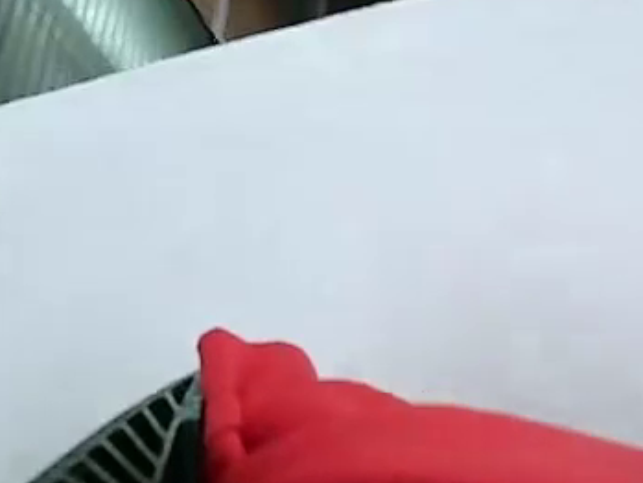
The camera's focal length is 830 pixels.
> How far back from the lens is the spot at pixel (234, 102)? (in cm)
Its depth is about 53.4 centimetres.
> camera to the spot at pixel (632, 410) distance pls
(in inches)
13.9 inches from the camera.
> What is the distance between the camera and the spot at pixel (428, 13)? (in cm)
Roughly 52.2 centimetres.
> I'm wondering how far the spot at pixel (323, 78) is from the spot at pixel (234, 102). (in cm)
About 5.9 centimetres apart.
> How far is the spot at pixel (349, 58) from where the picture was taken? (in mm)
523 millimetres from the camera.
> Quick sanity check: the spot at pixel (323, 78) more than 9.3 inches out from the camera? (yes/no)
yes
